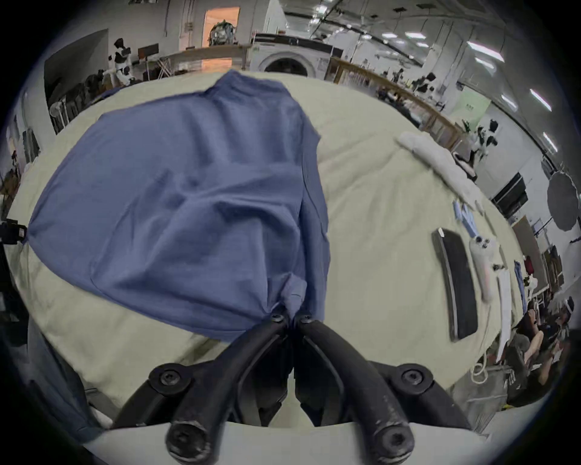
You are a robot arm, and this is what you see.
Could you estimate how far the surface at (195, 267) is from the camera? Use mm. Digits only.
120
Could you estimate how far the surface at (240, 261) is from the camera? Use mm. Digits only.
127
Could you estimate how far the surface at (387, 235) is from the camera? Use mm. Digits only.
173
